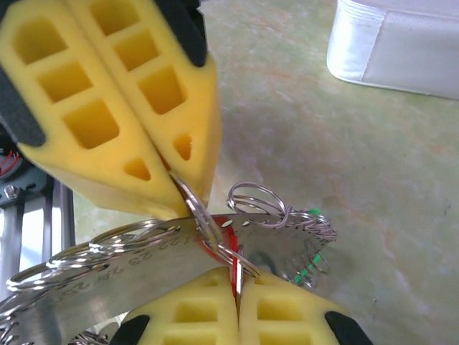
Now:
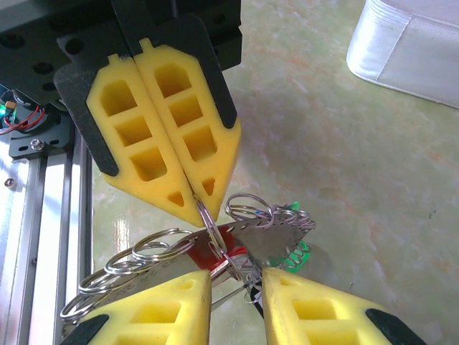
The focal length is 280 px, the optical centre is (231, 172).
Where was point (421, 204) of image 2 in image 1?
[432, 201]
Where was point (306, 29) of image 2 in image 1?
[282, 41]
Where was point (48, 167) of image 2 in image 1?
[25, 214]
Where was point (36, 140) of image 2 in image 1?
[10, 186]
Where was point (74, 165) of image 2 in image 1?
[54, 208]
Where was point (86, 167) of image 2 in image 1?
[67, 208]
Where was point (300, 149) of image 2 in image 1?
[294, 160]
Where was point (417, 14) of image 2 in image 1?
[391, 9]
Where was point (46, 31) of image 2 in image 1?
moved
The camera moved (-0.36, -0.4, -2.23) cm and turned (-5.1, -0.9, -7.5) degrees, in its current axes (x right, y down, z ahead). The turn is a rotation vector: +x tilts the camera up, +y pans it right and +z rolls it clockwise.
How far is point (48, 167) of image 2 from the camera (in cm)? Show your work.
In image 1: (25, 214)
Lens distortion: small
Corrected for the turn = (25, 214) rotated by (5.1, 0.9, 7.5) degrees = (31, 162)
Shift in x = 31 - 48 = -17 px
Pixels from centre = 31 - 231 = -200 px
Depth = (focal length * move right - pixels from centre * move ahead) / shift = (280 * (-0.36) - (-200) * (-2.23)) / (-17) = (-100.8 - 446) / (-17) = -546.8 / (-17) = 32.2 cm
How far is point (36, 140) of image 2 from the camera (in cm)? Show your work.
In image 1: (10, 186)
Lens distortion: small
Corrected for the turn = (10, 186) rotated by (5.1, 0.9, 7.5) degrees = (18, 133)
Shift in x = 18 - 36 = -18 px
Pixels from centre = 18 - 231 = -213 px
Depth = (focal length * move right - pixels from centre * move ahead) / shift = (280 * (-0.36) - (-213) * (-2.23)) / (-18) = (-100.8 - 474.99) / (-18) = -575.79 / (-18) = 32.0 cm
